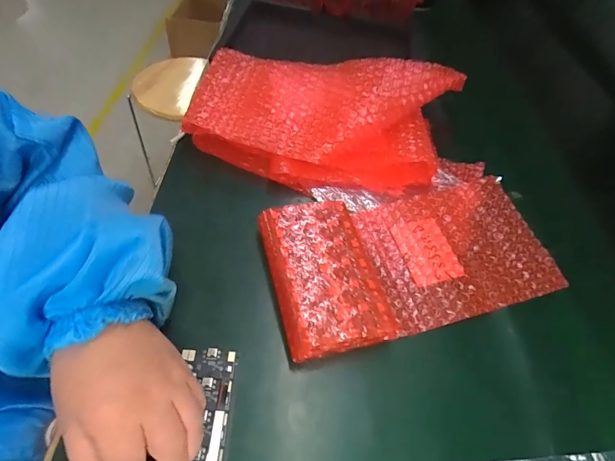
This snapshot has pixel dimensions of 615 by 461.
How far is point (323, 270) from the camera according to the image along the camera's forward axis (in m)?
0.315

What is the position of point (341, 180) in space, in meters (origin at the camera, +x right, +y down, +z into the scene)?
(0.038, -0.057, 0.411)

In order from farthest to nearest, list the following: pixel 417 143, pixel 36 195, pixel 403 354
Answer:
pixel 417 143 > pixel 403 354 > pixel 36 195

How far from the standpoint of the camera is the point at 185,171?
0.406 metres

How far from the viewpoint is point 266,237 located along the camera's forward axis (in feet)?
1.109

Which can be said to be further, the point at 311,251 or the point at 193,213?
the point at 193,213

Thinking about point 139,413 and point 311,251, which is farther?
point 311,251

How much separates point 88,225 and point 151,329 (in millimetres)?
81

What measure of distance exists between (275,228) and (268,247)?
0.019 metres

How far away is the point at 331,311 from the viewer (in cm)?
29.2

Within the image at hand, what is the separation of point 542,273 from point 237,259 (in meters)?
0.297

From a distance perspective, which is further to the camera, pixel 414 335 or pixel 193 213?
pixel 193 213

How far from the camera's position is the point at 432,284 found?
1.127 ft

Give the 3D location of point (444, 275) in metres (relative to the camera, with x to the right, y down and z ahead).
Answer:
(0.132, 0.043, 0.349)

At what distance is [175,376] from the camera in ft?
0.776

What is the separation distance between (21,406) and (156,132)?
0.998 m

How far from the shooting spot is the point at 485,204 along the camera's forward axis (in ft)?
1.300

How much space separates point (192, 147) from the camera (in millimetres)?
430

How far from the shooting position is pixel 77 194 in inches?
9.80

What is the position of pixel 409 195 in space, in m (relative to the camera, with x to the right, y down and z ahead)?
(0.114, -0.039, 0.405)

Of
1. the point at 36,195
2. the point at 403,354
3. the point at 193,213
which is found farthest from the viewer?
the point at 193,213

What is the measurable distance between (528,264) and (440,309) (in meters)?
0.112

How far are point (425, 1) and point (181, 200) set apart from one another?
1.910ft
